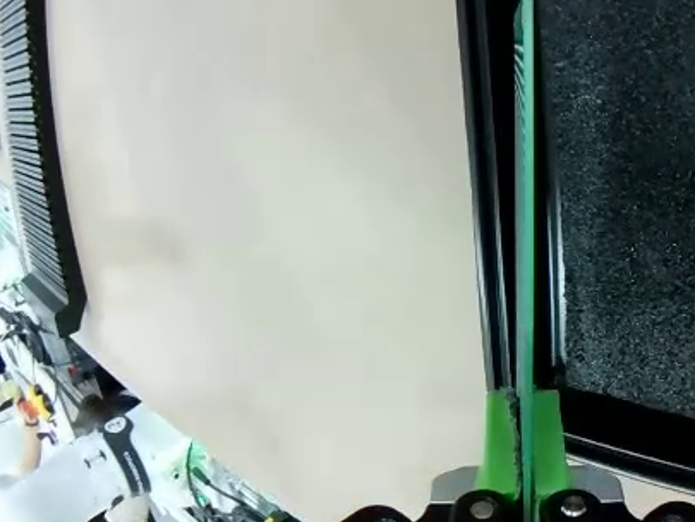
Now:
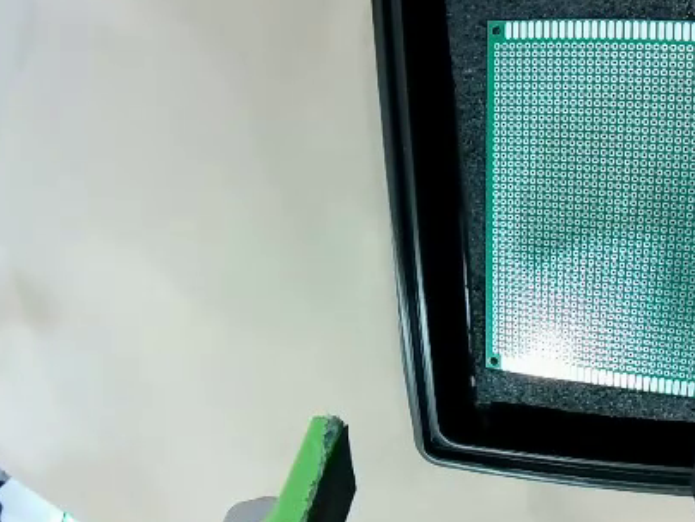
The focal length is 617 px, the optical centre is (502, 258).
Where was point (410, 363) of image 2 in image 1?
[497, 344]
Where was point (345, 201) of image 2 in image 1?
[450, 181]
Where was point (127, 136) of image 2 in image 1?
[252, 107]
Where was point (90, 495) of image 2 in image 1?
[214, 430]
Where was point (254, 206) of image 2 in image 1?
[367, 180]
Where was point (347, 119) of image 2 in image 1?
[451, 102]
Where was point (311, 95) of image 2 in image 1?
[417, 77]
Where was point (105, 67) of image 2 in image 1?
[229, 42]
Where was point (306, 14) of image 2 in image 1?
out of view
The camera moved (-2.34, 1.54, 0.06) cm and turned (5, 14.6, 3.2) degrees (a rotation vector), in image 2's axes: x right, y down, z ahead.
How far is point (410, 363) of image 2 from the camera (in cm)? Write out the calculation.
Same point in image 1: (497, 344)
Lens distortion: small
Corrected for the turn = (497, 344) rotated by (-5, -14.6, -3.2) degrees = (341, 409)
Shift in x = 341 - 410 = -69 px
Pixels from centre = 341 - 502 = -161 px
Depth = (focal length * move right - pixels from centre * move ahead) / shift = (617 * (-2.34) - (-161) * 0.06) / (-69) = (-1443.78 - (-9.66)) / (-69) = -1434.12 / (-69) = 20.8 cm
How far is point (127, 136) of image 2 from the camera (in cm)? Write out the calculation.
Same point in image 1: (252, 107)
Lens distortion: too large to triangulate
Depth ≈ 26.9 cm
